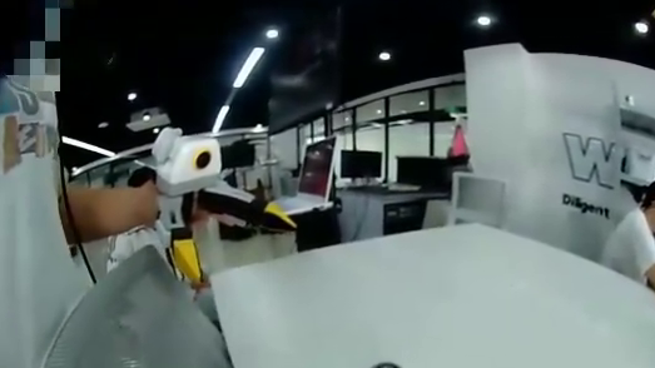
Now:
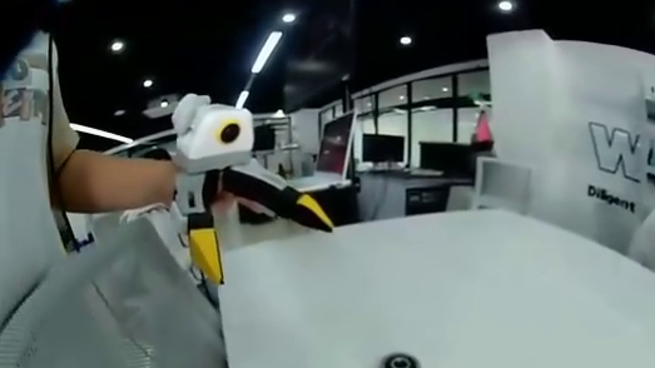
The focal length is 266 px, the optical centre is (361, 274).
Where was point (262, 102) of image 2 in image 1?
[244, 116]
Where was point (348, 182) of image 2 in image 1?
[330, 204]
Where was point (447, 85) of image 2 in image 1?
[424, 99]
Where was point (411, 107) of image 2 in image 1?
[388, 120]
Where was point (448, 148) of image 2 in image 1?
[425, 162]
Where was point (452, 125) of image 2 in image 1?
[429, 139]
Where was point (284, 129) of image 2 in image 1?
[263, 144]
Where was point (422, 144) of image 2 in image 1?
[399, 158]
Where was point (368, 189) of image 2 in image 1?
[349, 208]
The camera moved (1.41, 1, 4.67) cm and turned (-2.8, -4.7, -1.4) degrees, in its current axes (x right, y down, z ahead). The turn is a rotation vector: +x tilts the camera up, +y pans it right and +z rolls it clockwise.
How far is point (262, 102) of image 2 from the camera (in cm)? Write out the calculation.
Match in image 1: (244, 116)
Lens distortion: too large to triangulate
Depth: about 386.9 cm
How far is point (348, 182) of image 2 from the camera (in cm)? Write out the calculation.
Match in image 1: (330, 204)
Lens distortion: small
With the camera's turn undone = (330, 204) rotated by (2.8, 4.7, 1.4) degrees = (354, 190)
Disparity in y = 190 - 182 = 8 px, too small to triangulate
Depth: about 79.1 cm
